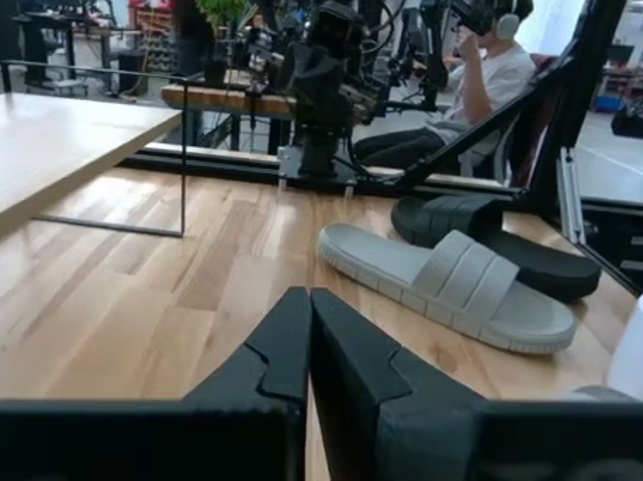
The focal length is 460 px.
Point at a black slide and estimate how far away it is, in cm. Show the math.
Position in the image: (557, 272)
Edge pixels: (398, 201), (598, 277)
Size in the image = sqrt((598 - 398)^2 + (277 - 201)^2) = 214 px
True size: about 24.9 cm
Distance from the camera = focal length * true size / size in the image = 460 * 24.9 / 214 = 53.5 cm
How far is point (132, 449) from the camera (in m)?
0.04
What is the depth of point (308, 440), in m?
0.29
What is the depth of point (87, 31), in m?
4.72
